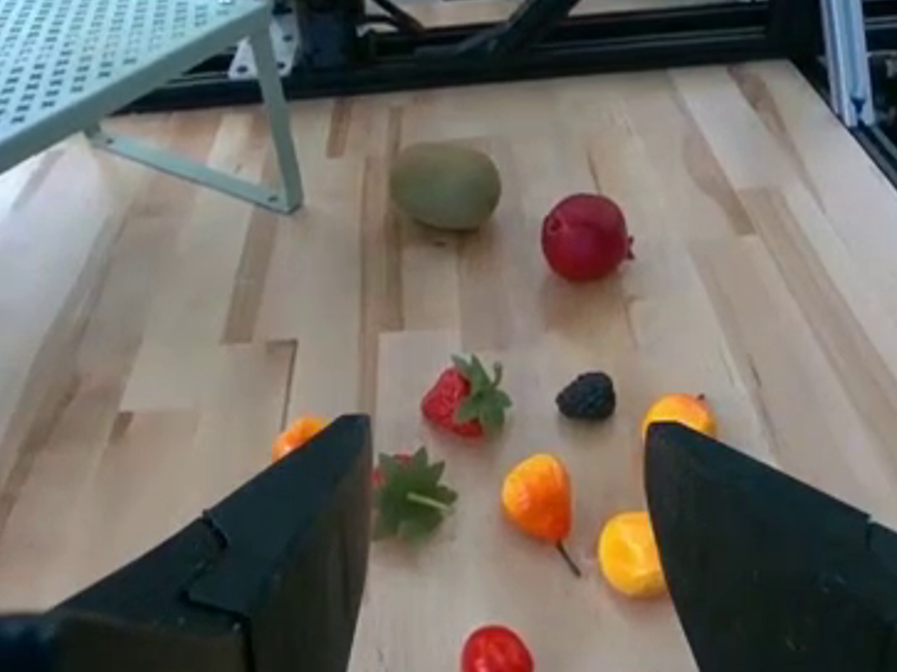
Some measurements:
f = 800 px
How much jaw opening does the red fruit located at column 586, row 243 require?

The breadth of the red fruit located at column 586, row 243 is about 1.8 inches.

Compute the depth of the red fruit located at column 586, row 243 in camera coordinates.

Relative to the camera, the red fruit located at column 586, row 243 sits at a depth of 16.7 inches.

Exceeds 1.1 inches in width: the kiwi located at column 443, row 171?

yep

